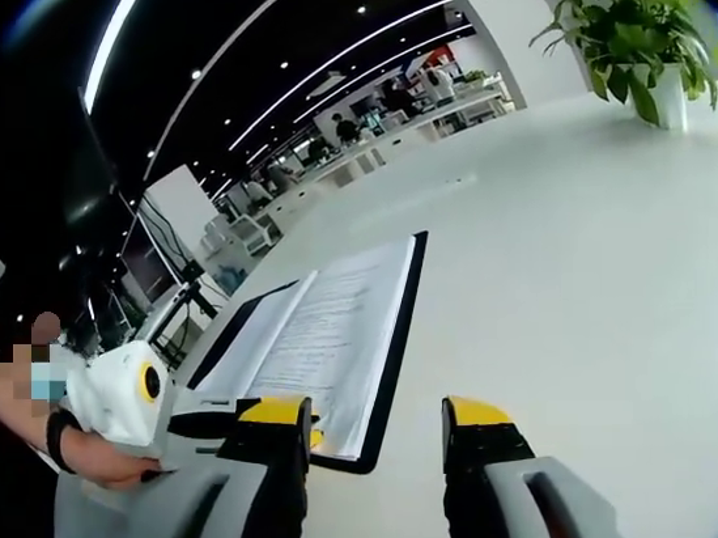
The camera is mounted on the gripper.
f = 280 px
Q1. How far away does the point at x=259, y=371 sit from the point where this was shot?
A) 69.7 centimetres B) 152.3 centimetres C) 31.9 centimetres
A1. C

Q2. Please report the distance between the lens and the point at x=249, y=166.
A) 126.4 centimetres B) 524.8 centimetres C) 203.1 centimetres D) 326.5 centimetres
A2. B

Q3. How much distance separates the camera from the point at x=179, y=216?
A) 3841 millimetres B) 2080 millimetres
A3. A

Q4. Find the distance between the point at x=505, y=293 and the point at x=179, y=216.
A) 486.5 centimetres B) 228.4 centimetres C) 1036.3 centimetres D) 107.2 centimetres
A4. A

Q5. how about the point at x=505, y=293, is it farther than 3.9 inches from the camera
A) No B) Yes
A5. B

